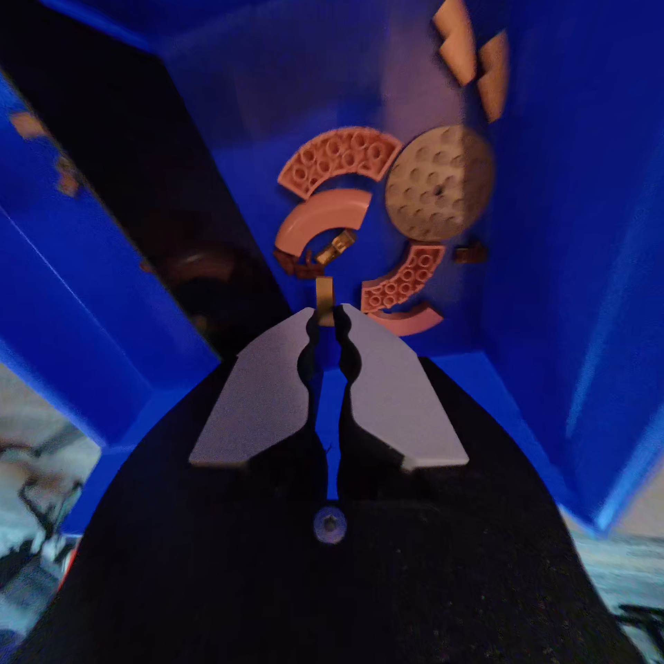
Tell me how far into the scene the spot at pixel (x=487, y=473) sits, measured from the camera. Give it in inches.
about 2.4 inches
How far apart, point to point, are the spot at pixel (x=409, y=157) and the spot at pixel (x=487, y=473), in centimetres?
about 12.5 centimetres
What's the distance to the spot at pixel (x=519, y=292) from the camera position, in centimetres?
about 12.3 centimetres
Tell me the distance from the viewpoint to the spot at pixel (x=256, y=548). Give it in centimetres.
about 4.6 centimetres
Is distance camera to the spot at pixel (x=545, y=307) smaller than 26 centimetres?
yes
